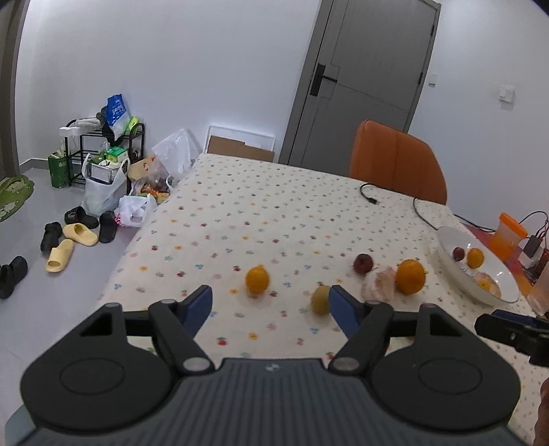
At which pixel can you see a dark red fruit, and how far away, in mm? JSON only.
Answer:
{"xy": [363, 263], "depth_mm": 290}

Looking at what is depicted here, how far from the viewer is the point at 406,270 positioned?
27.0 centimetres

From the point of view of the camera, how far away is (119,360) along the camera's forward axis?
54mm

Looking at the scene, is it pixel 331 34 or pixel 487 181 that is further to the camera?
pixel 331 34

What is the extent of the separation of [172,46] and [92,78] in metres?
0.69

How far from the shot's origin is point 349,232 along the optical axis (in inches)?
14.98

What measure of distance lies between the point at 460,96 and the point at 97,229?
2354mm

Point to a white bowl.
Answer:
[446,244]

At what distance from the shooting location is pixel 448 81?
1.17m

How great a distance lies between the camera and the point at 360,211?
45.4cm

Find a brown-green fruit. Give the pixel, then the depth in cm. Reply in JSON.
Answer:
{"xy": [320, 299], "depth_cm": 22.4}

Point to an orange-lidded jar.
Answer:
(508,237)

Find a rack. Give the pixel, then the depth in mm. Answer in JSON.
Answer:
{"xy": [69, 162], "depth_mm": 1477}

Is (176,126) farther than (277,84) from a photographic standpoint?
Yes

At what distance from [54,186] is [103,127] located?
0.69 m

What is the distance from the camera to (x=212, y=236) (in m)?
0.29

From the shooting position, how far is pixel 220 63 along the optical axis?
1.40 meters

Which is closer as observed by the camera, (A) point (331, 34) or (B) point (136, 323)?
(B) point (136, 323)

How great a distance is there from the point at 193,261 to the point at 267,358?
124 millimetres

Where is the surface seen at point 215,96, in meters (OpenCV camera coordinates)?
(-0.380, -0.889, 1.522)

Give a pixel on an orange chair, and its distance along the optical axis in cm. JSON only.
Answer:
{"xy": [398, 161], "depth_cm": 78.4}

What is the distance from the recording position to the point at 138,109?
1509mm

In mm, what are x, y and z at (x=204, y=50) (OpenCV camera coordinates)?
(-447, -1178, 1335)
